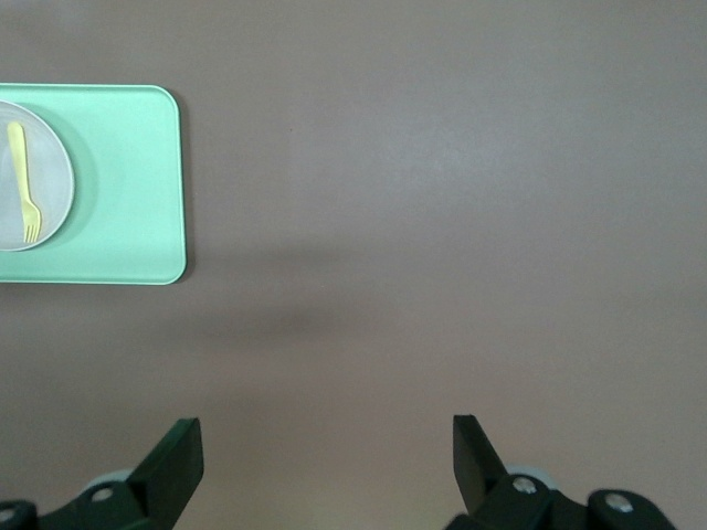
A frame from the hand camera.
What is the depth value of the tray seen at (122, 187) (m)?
0.582 m.
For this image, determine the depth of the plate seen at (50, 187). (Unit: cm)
58.2 cm.
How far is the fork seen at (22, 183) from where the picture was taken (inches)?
22.9 in.
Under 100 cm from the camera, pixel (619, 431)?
Yep.
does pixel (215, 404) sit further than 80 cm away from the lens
Nope.
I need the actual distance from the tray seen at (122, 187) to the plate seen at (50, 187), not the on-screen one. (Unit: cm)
10.0 cm.
